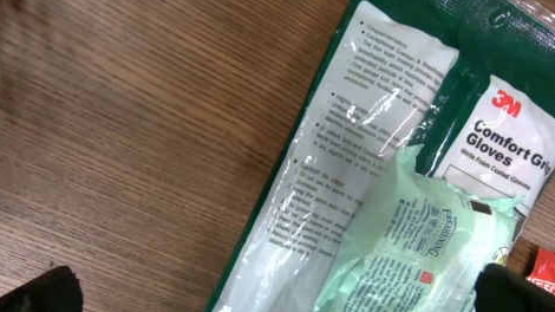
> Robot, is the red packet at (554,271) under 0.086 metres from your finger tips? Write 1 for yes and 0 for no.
0
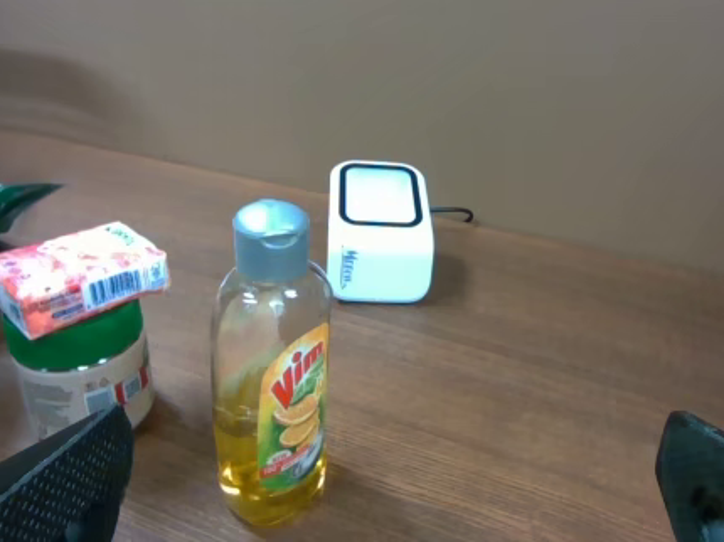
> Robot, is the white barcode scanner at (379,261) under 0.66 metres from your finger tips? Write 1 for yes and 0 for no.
1
